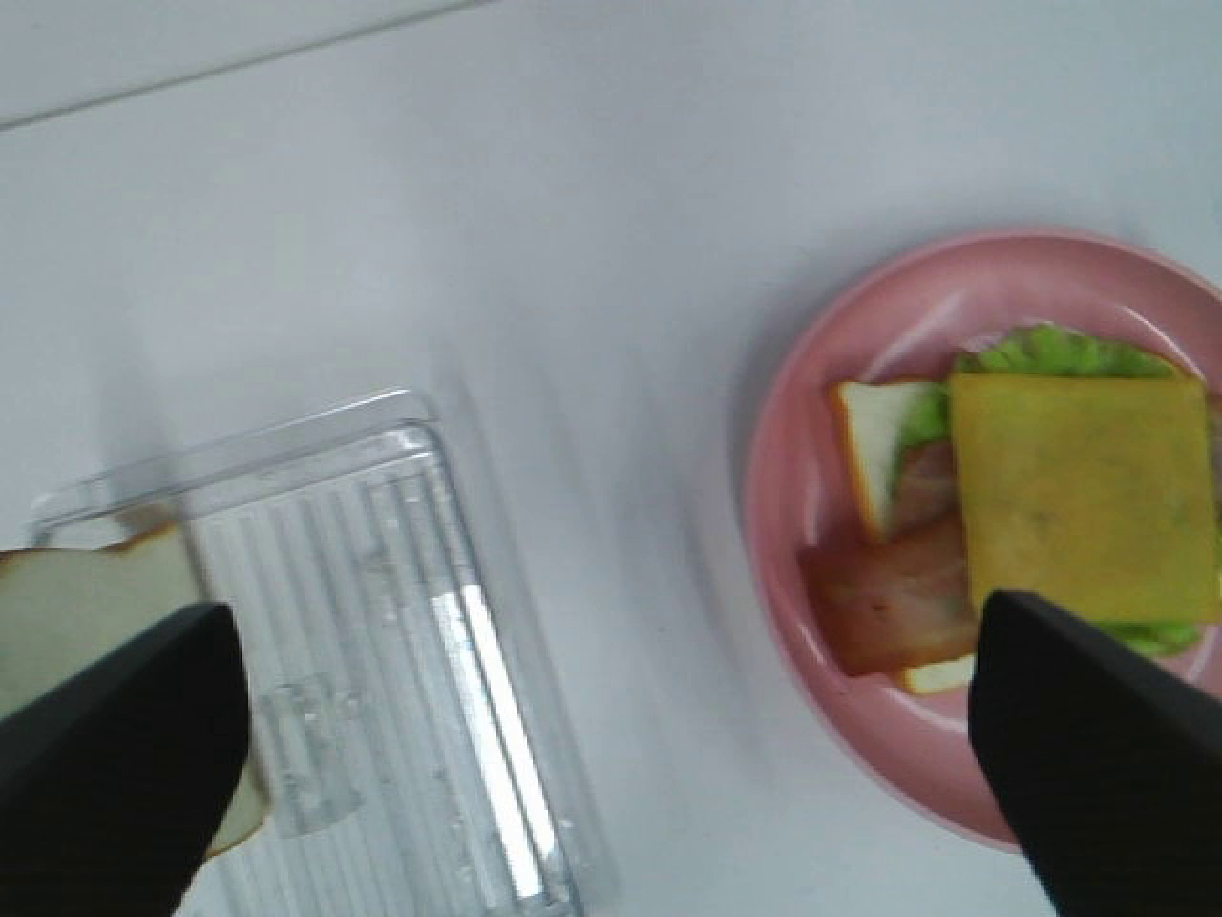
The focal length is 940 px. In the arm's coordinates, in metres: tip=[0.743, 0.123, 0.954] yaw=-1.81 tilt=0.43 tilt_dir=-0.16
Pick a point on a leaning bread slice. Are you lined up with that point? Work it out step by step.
Leaning bread slice: pixel (77, 612)
Where the gripper would land: (615, 542)
Gap right in the picture ≈ -0.169 m
Gap up in the picture ≈ -0.022 m
Picture right, in the arm's axes = (cos(yaw), sin(yaw)) = (cos(-1.81), sin(-1.81)) = (-0.237, -0.972)
Picture up, in the arm's axes = (-sin(yaw), cos(yaw)) = (0.972, -0.237)
Move = gap right * picture right + gap up * picture up = -0.169 * (-0.237, -0.972) + (-0.022) * (0.972, -0.237) = (0.019, 0.169) m
Target = tip + move = (0.743, 0.123) + (0.019, 0.169) = (0.762, 0.292) m
Distance to move = sqrt(0.019^2 + 0.169^2) = 0.170 m
Lined up (within 0.02 m)? 0.170 >= 0.02, so no
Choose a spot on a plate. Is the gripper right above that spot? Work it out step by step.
Plate: pixel (783, 480)
Where the gripper would land: (615, 542)
Gap right in the picture ≈ 0.060 m
Gap up in the picture ≈ 0.024 m
Picture right, in the arm's axes = (cos(yaw), sin(yaw)) = (cos(-1.81), sin(-1.81)) = (-0.237, -0.972)
Picture up, in the arm's axes = (-sin(yaw), cos(yaw)) = (0.972, -0.237)
Move = gap right * picture right + gap up * picture up = 0.060 * (-0.237, -0.972) + 0.024 * (0.972, -0.237) = (0.009, -0.064) m
Target = tip + move = (0.743, 0.123) + (0.009, -0.064) = (0.752, 0.059) m
Distance to move = sqrt(0.009^2 + (-0.064)^2) = 0.065 m
Lined up (within 0.02 m)? 0.065 >= 0.02, so no
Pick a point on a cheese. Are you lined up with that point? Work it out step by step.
Cheese: pixel (1079, 488)
Where the gripper would land: (615, 542)
Gap right in the picture ≈ 0.150 m
Gap up in the picture ≈ 0.023 m
Picture right, in the arm's axes = (cos(yaw), sin(yaw)) = (cos(-1.81), sin(-1.81)) = (-0.237, -0.972)
Picture up, in the arm's axes = (-sin(yaw), cos(yaw)) = (0.972, -0.237)
Move = gap right * picture right + gap up * picture up = 0.150 * (-0.237, -0.972) + 0.023 * (0.972, -0.237) = (-0.013, -0.151) m
Target = tip + move = (0.743, 0.123) + (-0.013, -0.151) = (0.730, -0.028) m
Distance to move = sqrt((-0.013)^2 + (-0.151)^2) = 0.152 m
Lined up (within 0.02 m)? 0.152 >= 0.02, so no
